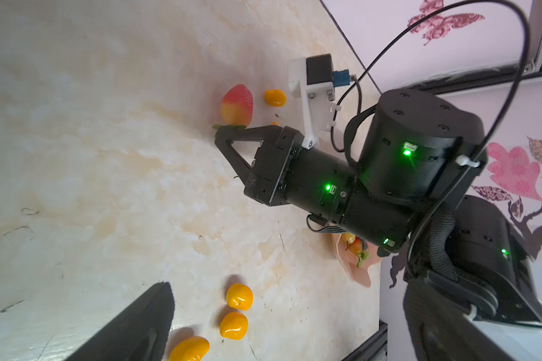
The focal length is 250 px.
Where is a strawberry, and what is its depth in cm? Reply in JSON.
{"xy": [236, 103], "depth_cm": 28.0}
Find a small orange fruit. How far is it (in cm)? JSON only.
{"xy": [275, 97], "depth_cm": 37.0}
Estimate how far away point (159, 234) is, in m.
0.241
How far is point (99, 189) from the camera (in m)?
0.204
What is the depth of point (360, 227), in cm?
20.5
